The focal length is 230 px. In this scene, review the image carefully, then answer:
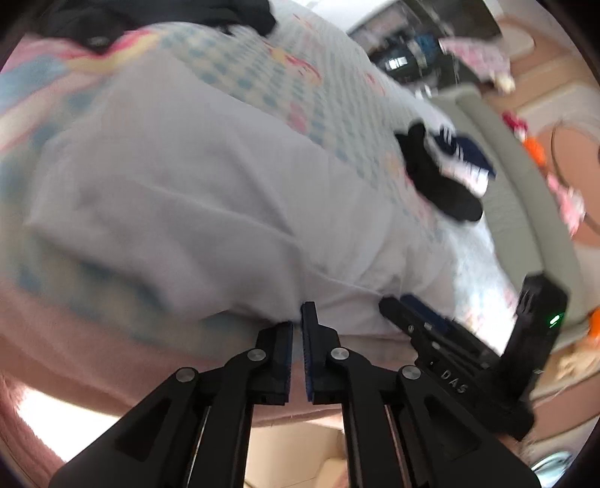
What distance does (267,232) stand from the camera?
0.341 ft

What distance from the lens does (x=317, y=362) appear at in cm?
7.9

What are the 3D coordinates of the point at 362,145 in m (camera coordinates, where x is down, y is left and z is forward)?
(-0.146, -0.096, 0.291)

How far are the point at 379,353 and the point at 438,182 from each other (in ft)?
1.431

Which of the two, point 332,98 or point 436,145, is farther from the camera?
point 436,145

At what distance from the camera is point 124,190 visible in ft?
0.230

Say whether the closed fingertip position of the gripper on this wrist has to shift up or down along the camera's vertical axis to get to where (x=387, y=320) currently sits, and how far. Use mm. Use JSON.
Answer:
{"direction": "down", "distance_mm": 25}

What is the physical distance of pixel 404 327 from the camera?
159 millimetres

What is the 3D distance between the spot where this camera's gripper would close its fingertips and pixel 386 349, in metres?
0.113

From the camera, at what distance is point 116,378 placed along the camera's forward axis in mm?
62

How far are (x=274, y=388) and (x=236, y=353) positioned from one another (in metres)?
0.039

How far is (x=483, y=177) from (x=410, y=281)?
484 mm

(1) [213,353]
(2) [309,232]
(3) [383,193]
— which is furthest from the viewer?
(3) [383,193]

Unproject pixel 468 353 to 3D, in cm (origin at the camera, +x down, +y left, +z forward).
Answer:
(7.7, -12.8, 12.1)

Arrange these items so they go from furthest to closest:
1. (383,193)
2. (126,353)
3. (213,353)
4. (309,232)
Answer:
(383,193), (309,232), (213,353), (126,353)

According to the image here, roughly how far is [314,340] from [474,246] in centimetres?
59.8

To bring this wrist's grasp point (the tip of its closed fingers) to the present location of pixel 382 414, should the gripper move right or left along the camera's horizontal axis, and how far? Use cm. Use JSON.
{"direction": "right", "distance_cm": 2.4}

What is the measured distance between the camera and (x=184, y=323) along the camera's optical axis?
0.286ft

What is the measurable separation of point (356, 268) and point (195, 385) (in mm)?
122

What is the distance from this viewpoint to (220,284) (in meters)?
0.094

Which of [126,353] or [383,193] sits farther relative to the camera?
[383,193]

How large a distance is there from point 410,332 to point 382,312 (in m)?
0.030

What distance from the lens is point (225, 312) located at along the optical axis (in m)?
0.101

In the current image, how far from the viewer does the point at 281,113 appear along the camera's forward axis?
189 millimetres

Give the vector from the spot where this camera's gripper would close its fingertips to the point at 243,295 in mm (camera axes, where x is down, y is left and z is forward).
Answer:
(-14, 23, -29)

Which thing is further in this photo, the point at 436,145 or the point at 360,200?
the point at 436,145

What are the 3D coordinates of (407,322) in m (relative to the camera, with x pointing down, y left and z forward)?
(0.056, -0.088, 0.158)
